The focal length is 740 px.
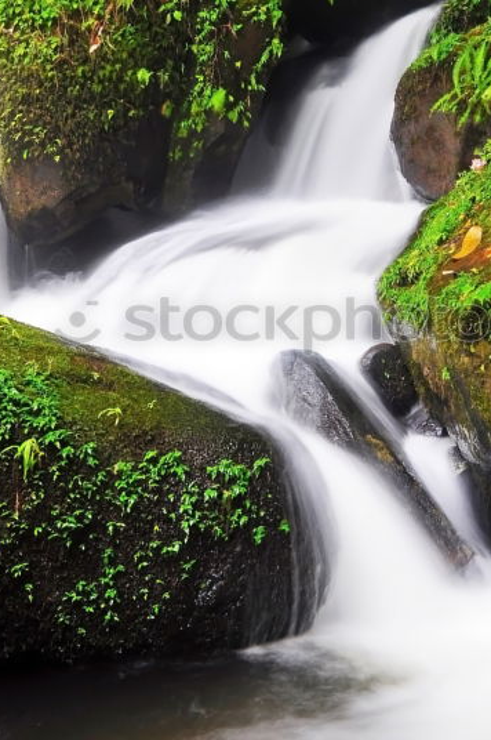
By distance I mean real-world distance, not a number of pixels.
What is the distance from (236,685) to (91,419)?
4.26 feet

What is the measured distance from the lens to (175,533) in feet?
10.9

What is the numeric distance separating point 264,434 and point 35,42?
4820mm

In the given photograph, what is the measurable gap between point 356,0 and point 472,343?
5.88 metres

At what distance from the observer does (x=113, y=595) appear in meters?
3.23

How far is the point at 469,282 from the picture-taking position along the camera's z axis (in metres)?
3.49

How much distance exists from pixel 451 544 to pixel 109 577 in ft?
5.97

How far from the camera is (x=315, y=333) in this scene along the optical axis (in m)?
5.51

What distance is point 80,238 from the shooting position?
7.51 m

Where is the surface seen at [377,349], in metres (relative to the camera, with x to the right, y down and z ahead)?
(0.87, -0.14, 4.78)

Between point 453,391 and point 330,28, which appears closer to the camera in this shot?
point 453,391

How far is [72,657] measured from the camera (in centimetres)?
321

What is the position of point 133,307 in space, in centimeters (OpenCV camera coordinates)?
(-96, -55, 635)

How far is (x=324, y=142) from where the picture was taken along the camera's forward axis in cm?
766

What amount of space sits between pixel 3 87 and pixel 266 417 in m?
4.52

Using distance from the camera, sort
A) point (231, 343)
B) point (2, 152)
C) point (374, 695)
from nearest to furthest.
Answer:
point (374, 695) < point (231, 343) < point (2, 152)

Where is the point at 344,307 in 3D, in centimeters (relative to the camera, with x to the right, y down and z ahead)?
(76, -49, 557)

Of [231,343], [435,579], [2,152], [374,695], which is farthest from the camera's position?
[2,152]

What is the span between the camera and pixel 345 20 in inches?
314

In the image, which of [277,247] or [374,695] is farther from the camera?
[277,247]

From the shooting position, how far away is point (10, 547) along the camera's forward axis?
3.12 m

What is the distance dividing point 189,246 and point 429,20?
140 inches

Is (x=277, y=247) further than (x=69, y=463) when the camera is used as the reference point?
Yes
